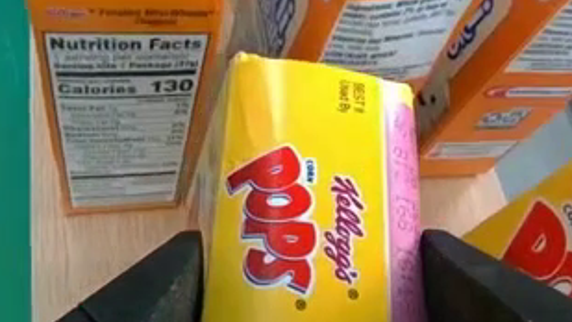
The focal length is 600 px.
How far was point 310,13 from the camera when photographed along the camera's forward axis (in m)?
0.16

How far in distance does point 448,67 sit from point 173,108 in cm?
10.0

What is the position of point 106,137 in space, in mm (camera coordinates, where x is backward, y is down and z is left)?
(-172, -7, 52)

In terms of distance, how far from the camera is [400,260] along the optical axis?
0.322 feet

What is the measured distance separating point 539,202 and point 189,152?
10.3 cm

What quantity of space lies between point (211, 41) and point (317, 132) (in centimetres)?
5.0

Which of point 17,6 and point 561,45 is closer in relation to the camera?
point 561,45

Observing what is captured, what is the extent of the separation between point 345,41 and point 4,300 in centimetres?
27.9

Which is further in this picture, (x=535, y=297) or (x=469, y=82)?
(x=469, y=82)

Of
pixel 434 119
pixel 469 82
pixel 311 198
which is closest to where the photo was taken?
pixel 311 198

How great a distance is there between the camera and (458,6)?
0.16 metres

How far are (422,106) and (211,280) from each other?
0.15m

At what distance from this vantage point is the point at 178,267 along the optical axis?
89 millimetres

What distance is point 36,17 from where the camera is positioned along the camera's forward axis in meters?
0.13

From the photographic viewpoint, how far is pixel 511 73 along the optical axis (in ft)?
0.62

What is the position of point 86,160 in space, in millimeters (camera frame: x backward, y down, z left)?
(-181, 0, 61)

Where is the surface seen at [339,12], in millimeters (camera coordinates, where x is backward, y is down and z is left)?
(-146, -36, -13)

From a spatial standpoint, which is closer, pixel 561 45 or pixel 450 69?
pixel 561 45

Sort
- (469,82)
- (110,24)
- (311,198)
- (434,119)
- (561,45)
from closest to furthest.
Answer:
(311,198) → (110,24) → (561,45) → (469,82) → (434,119)

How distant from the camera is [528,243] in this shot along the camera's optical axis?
0.567 ft

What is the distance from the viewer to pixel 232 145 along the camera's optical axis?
0.10 m

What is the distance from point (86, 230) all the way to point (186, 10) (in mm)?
122

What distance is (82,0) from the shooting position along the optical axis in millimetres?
123
